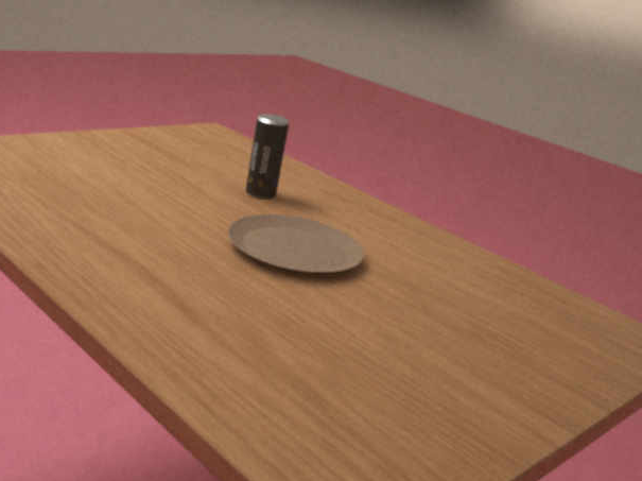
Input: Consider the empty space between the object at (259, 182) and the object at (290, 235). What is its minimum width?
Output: 0.097 m
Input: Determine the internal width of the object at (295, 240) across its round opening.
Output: 0.194 m
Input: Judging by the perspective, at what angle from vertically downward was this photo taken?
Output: 68°
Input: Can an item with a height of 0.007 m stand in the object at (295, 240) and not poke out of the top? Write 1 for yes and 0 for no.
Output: 1
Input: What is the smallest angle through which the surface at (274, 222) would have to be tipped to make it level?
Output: 24°
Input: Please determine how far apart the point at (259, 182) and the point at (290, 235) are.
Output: 0.155 m
